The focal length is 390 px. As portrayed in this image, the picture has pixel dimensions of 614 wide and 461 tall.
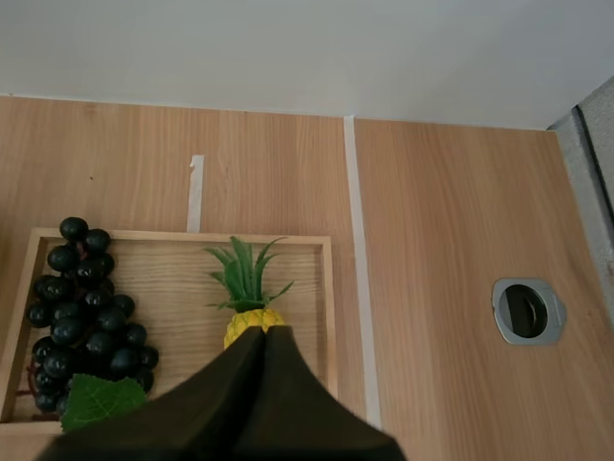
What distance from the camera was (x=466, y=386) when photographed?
1.171 feet

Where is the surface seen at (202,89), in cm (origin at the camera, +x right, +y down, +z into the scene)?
(-10.6, -14.3, 39.3)

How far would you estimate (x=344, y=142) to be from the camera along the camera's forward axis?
429 millimetres

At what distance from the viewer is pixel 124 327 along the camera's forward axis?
298 mm

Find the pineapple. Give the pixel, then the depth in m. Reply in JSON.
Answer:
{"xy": [249, 317], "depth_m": 0.296}

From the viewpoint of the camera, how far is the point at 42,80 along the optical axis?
375mm

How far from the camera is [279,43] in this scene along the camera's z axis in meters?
0.337

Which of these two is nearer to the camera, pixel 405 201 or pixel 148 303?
pixel 148 303

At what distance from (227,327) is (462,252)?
0.252 metres

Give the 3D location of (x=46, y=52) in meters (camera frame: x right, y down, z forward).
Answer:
(-0.230, -0.157, 0.341)

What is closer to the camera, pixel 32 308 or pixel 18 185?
pixel 32 308

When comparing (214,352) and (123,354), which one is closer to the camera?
(123,354)

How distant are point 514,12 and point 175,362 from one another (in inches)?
15.92

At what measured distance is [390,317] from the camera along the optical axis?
0.369 m

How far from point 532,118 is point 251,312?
40.1 centimetres

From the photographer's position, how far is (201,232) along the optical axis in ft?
1.222

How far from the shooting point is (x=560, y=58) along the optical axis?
36.3 cm

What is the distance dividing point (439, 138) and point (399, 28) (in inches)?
6.22
